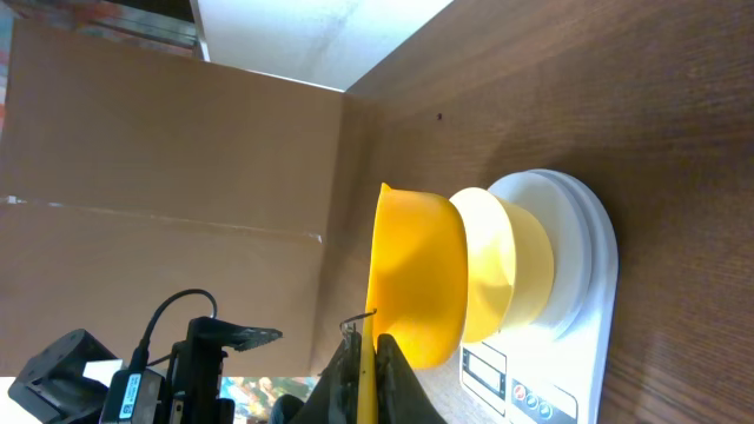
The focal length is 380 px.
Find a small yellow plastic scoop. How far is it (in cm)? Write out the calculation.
Location: (417, 272)
Edge pixels: (370, 273), (465, 283)
Span in the image = √((465 − 370)² + (283 − 273)²) = 96 px
Physical span ≈ 3.0 cm
Distance = focal length × physical span / span in the image = 380 × 3.0 / 96 = 11.9 cm
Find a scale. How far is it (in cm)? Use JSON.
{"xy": [533, 370], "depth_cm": 30.0}
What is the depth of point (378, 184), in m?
0.738
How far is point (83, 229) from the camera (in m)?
0.919
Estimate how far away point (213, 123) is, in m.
0.988
